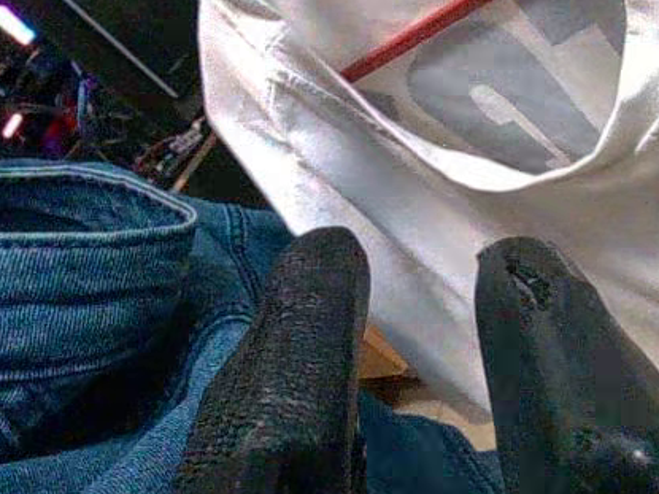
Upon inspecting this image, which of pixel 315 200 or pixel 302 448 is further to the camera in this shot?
pixel 315 200

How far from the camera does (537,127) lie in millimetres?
285

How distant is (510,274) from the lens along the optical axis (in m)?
0.084

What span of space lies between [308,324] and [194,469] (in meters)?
0.018

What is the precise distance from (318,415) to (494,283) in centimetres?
3.6

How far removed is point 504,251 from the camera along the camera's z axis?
0.092 meters

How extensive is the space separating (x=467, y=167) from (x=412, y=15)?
72 millimetres

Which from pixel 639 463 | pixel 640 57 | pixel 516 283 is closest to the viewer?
pixel 639 463

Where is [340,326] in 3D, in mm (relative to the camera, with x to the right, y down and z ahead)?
(1, 9, 73)

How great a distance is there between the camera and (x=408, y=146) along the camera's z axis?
27.8cm

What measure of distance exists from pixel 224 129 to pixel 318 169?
0.059m

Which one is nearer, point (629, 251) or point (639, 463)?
point (639, 463)

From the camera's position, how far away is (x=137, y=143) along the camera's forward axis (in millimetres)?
908

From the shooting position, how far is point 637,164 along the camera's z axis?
0.227m

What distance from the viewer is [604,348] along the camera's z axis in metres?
0.068

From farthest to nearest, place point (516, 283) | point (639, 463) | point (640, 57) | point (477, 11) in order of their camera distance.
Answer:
point (477, 11) > point (640, 57) > point (516, 283) > point (639, 463)

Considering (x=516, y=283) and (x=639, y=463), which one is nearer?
(x=639, y=463)

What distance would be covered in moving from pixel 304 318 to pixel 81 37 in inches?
33.10

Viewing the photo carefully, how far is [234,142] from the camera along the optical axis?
1.113ft

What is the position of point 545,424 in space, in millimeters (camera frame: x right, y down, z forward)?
(22, 18, 65)

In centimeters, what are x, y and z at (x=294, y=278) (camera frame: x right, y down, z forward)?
(-0.4, 0.4, 8.0)

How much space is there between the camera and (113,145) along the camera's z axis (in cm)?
92.7
